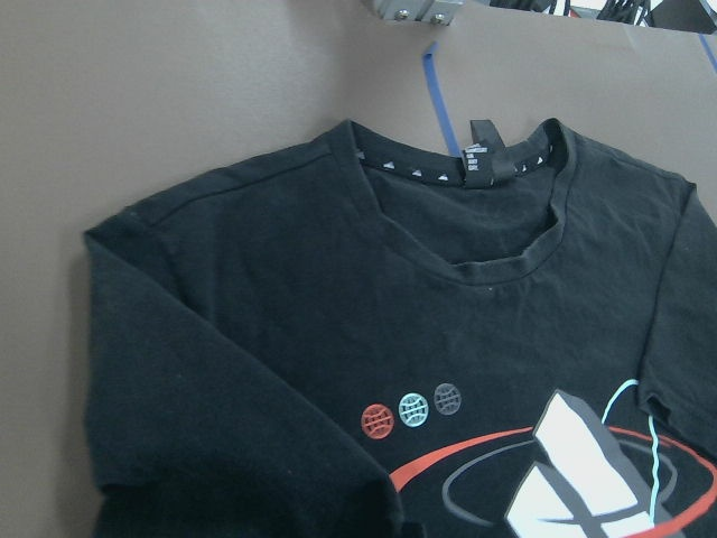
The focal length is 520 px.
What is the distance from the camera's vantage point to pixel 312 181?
1.010ft

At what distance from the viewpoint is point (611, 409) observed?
34.7cm

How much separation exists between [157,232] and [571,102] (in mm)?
362

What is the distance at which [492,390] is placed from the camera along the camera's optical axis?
1.036 ft

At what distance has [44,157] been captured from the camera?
0.258 meters

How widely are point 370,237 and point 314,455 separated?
130mm

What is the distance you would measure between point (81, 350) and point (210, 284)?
0.214 feet

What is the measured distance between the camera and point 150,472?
0.219 meters

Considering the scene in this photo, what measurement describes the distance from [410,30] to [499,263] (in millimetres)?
190

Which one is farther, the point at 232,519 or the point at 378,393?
the point at 378,393

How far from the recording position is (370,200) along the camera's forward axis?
1.044ft

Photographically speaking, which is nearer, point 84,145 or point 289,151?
point 84,145

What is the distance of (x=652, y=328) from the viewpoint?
0.383 metres

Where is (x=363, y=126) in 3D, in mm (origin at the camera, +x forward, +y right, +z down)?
(343, 3, -96)

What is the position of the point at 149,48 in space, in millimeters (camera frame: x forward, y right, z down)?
(301, -121, -129)

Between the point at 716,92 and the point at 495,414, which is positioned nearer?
the point at 495,414

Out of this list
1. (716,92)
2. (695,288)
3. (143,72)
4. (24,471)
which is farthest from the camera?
(716,92)

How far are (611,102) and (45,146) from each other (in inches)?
17.66

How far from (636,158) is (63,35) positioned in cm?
44.4

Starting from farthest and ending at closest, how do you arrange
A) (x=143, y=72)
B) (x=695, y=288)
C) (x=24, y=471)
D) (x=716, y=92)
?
(x=716, y=92) → (x=695, y=288) → (x=143, y=72) → (x=24, y=471)

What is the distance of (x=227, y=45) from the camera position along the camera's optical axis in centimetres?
32.3

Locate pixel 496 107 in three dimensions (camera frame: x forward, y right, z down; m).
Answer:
(0.406, 0.107, -0.129)

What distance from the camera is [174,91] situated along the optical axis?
29.8 centimetres
